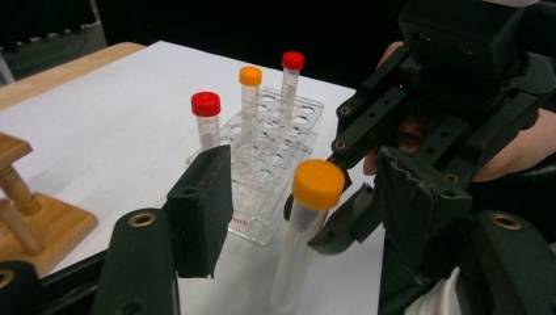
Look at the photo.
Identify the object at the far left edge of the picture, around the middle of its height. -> It is a light brown wooden object with a flat base and upright posts, perhaps a small stand.
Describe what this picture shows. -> Black gripper jaws are around an orange-capped clear tube, with a clear rack holding red- and orange-capped tubes on a white surface behind it, a wooden object at the left, and another black mechanical device near a hand at the right.
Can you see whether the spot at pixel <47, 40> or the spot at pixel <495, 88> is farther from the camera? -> spot at pixel <47, 40>
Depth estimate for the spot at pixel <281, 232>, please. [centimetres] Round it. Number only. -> 28
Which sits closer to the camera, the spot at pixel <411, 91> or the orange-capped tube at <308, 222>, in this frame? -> orange-capped tube at <308, 222>
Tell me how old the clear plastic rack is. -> I can't tell the rack's age from a photo.
